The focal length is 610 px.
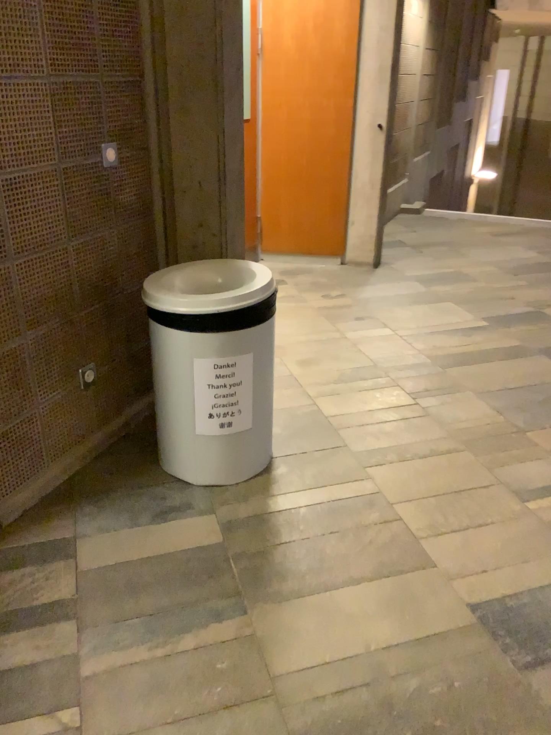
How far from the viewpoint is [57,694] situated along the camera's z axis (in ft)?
4.82

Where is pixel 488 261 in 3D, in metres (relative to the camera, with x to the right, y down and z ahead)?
(1.73, -0.80, 4.96)

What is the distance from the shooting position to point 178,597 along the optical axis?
68.5 inches

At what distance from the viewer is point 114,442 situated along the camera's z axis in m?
2.45

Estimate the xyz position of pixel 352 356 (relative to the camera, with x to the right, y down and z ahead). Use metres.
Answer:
(0.42, -0.02, 3.25)

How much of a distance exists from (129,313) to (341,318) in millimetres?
1635

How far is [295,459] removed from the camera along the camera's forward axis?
2.38 metres

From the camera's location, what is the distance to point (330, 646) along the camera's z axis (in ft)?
5.25

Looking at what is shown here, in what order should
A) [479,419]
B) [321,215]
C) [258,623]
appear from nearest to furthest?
[258,623]
[479,419]
[321,215]

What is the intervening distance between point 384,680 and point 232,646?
0.39 metres

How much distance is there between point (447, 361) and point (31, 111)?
225 cm

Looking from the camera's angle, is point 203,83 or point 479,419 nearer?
point 203,83

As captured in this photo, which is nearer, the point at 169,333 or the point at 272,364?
the point at 169,333

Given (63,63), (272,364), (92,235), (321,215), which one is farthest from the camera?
(321,215)

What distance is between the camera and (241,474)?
221cm

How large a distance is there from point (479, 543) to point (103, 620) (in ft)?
3.82

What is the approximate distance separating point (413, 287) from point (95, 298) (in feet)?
8.70

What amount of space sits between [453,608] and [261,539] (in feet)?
2.00

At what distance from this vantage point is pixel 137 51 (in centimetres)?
220

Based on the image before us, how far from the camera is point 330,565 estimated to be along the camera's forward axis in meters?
1.86

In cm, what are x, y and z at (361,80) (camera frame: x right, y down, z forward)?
(60, -192, 422)

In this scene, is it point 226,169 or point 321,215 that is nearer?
point 226,169

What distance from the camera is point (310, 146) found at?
4.50 meters
